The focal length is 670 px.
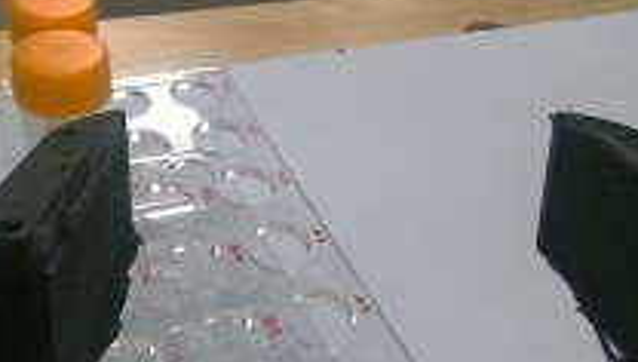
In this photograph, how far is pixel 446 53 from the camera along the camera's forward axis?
1.383 ft

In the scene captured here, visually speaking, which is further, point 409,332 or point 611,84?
point 611,84

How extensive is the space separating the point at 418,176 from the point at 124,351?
0.661ft

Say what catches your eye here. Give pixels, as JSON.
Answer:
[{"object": "clear plastic rack", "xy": [265, 286]}]

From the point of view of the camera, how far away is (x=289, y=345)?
15.8cm

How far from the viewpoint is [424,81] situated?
392 mm

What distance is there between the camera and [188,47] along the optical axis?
41.5 centimetres

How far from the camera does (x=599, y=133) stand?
96mm

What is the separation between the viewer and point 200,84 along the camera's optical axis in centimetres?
22.7

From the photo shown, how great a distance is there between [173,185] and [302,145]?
0.463ft

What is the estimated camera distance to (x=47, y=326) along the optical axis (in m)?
0.07

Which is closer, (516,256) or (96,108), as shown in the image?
(96,108)

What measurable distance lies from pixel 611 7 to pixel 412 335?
0.43 metres

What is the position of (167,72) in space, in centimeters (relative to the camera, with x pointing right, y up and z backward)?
(-5.4, 3.8, -23.0)

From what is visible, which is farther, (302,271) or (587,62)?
(587,62)

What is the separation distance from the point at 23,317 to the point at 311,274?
0.363 ft

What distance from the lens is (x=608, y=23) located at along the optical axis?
0.49m

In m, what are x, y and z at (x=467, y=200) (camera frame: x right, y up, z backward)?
(0.068, -0.009, -0.315)
